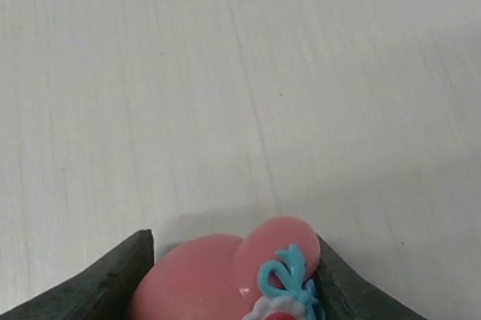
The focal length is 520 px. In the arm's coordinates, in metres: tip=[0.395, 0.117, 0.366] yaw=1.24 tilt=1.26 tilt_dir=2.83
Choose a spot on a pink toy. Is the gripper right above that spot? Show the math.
Pink toy: at (226, 314)
Going straight down, the gripper lands at: (228, 251)
Offset right in the picture ≈ 0.007 m
Offset up in the picture ≈ -0.025 m
Picture right, in the arm's axes = (cos(yaw), sin(yaw)) = (cos(1.24), sin(1.24)) = (0.325, 0.946)
Picture up, in the arm's axes = (-sin(yaw), cos(yaw)) = (-0.946, 0.325)
Move = offset right × picture right + offset up × picture up = 0.007 × (0.325, 0.946) + (-0.025) × (-0.946, 0.325) = (0.026, -0.002) m
Target = tip + move = (0.395, 0.117) + (0.026, -0.002) = (0.421, 0.115) m
Length of the move = √(0.026² + (-0.002)²) = 0.026 m
Lined up (within 0.02 m)? 0.026 ≥ 0.02, so no
